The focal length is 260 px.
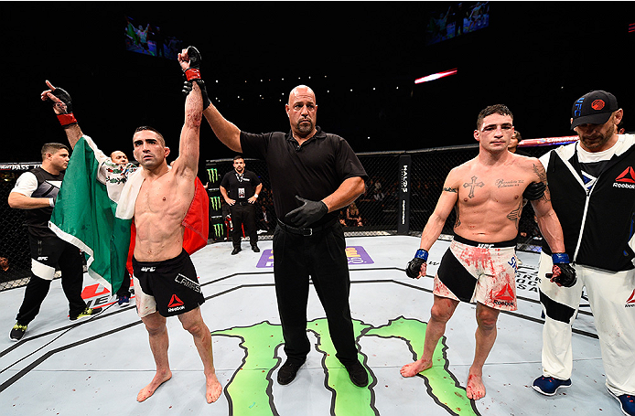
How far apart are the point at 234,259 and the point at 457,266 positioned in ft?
12.8

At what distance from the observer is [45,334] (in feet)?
8.32

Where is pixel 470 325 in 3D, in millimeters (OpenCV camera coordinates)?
(1445, 1104, 2465)

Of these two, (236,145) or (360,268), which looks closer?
(236,145)

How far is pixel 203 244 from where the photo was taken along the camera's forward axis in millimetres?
1988

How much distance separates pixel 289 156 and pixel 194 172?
25.1 inches

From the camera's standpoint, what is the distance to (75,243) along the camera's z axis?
202 cm

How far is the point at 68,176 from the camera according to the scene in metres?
2.03

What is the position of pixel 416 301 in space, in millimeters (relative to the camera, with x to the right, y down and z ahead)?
(1131, 1063, 2979)

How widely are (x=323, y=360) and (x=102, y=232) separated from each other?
2.04 metres

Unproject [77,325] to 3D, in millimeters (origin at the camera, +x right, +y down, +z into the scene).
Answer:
(-2442, 1200, 2658)

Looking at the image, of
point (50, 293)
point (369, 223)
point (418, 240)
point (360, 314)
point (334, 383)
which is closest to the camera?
point (334, 383)

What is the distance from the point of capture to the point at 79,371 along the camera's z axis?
2006mm

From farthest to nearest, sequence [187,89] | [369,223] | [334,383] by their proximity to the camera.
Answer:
[369,223] → [334,383] → [187,89]

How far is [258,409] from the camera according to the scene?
1598 millimetres

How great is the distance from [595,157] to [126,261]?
10.8 feet

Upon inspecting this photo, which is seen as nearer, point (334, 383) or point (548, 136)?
point (334, 383)

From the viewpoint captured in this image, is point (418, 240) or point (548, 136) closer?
point (418, 240)

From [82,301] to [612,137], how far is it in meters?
4.73

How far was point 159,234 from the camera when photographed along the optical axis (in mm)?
1621

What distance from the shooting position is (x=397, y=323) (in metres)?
2.54

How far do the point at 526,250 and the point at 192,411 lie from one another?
5.37 m

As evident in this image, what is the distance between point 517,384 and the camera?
5.74 ft
